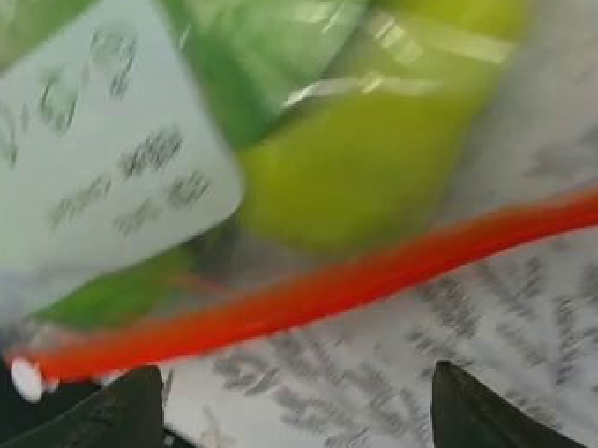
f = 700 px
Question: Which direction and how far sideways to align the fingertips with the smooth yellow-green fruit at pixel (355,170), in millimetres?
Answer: 13 millimetres right.

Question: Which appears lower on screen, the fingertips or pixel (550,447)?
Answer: Pixel (550,447).

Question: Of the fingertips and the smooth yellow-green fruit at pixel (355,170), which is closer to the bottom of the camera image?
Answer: The fingertips.

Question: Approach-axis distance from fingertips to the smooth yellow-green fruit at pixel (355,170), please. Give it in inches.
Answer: 1.4 inches.

